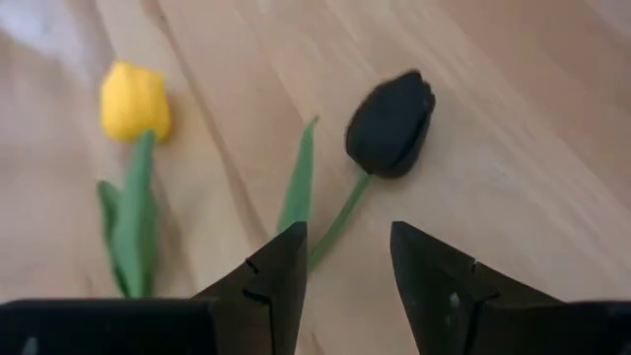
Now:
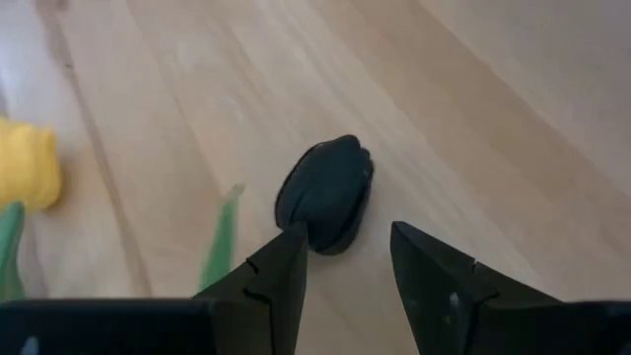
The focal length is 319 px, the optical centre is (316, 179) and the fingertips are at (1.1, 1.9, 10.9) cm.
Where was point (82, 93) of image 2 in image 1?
[176, 42]
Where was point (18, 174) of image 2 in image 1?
[143, 110]
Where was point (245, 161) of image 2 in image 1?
[322, 93]
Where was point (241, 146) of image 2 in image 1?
[318, 80]
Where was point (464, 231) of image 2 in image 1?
[537, 155]
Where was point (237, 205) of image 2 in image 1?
[312, 134]
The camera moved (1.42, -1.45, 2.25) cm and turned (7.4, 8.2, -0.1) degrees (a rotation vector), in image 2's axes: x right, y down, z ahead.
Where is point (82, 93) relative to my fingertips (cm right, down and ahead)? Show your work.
Same point in image 1: (176, 42)
Lens distortion: small
Corrected for the turn = (176, 42) rotated by (-7.4, -8.2, 0.1) degrees = (126, 80)
Parallax in x = 126 - 82 = 44 px
Pixels from centre = 126 - 316 = -190 px
Depth = (focal length * move right - pixels from centre * move ahead) / parallax = (319 * 1.42 - (-190) * 2.25) / 44 = (452.98 - (-427.5)) / 44 = 880.48 / 44 = 20.0 cm
Right of the camera ~ -14.9 cm
Down from the camera ~ -5.5 cm
From the fingertips = (right, down, depth) - fingertips = (-14.9, -5.5, 20.0) - (1.1, 1.9, 10.9) = (-16.0, -7.4, 9.1) cm
Between the fingers? no
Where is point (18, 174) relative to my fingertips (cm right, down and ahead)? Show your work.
Same point in image 1: (143, 110)
Lens distortion: small
Corrected for the turn = (143, 110) rotated by (-7.4, -8.2, 0.1) degrees = (83, 147)
Parallax in x = 83 - 18 = 65 px
Pixels from centre = 83 - 316 = -233 px
Depth = (focal length * move right - pixels from centre * move ahead) / parallax = (319 * 1.42 - (-233) * 2.25) / 65 = (452.98 - (-524.25)) / 65 = 977.23 / 65 = 15.0 cm
Right of the camera ~ -14.2 cm
Down from the camera ~ -0.2 cm
From the fingertips = (right, down, depth) - fingertips = (-14.2, -0.2, 15.0) - (1.1, 1.9, 10.9) = (-15.3, -2.1, 4.1) cm
Between the fingers? no
